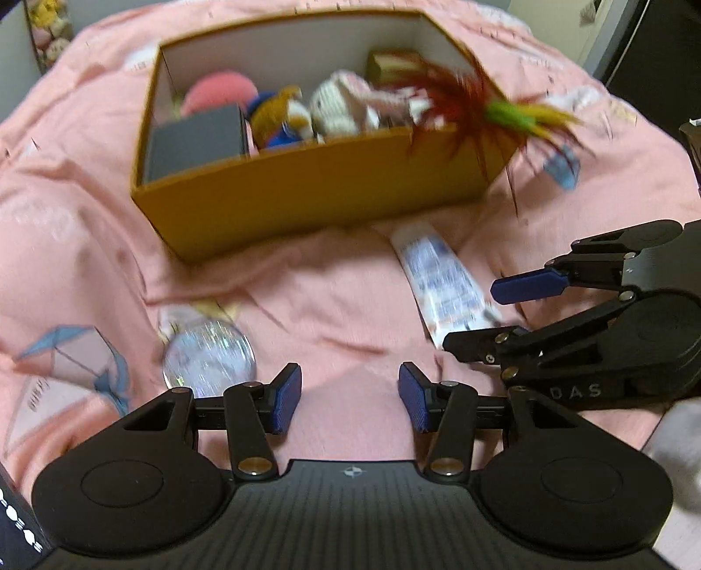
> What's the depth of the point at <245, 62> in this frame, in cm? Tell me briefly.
The estimated depth of the point at <245, 62> from the camera is 28.3 cm.
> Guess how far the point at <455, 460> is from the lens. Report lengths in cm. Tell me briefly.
The range from the camera to the point at <455, 460> is 6.2 cm.
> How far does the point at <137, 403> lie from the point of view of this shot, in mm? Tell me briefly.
The point at <137, 403> sits 185 mm from the camera.
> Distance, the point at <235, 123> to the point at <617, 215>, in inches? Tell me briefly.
The 3D distance between the point at <235, 123> and the point at <617, 215> comes to 12.2 in.
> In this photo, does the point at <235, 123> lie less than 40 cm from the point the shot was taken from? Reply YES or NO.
YES
